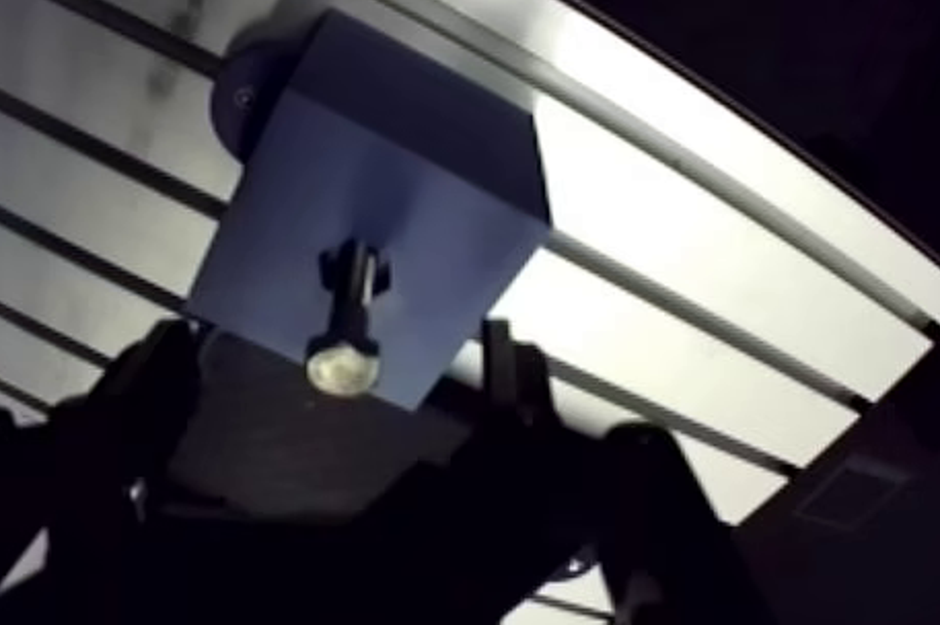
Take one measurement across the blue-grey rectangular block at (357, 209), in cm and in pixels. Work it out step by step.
Physical span ≈ 7.3 cm
Edge pixels: (249, 155), (507, 284)
Span in the image = sqrt((507 - 249)^2 + (284 - 155)^2) = 288 px
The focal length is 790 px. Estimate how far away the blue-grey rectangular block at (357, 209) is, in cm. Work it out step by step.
Depth = focal length * physical span / span in the image = 790 * 7.3 / 288 = 20.0 cm
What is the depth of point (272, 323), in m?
0.213
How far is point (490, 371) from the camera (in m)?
0.148
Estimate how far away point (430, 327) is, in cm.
21.5
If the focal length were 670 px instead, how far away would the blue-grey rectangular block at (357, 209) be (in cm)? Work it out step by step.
Depth = focal length * physical span / span in the image = 670 * 7.3 / 288 = 17.0 cm
